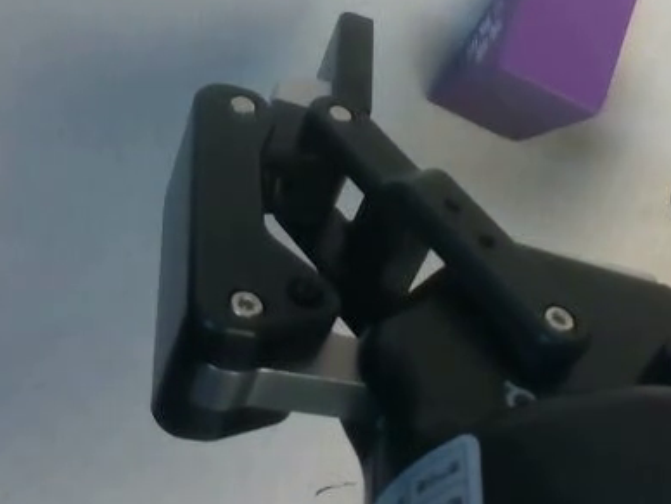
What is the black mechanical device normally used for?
It is used for grasping and holding objects.

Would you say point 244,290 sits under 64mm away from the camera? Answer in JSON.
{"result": false}

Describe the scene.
A black robotic gripper with jointed links and silver screws reaches over a pale surface. A purple box-like object sits near the top right. Part of a light blue label is visible on the black body at the bottom.

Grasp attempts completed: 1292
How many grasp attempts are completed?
1292 grasp attempts

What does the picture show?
The picture shows a black mechanical gripper above a pale surface, with a purple box-shaped object nearby.

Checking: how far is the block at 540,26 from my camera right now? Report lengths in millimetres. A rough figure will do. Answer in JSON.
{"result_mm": 239}

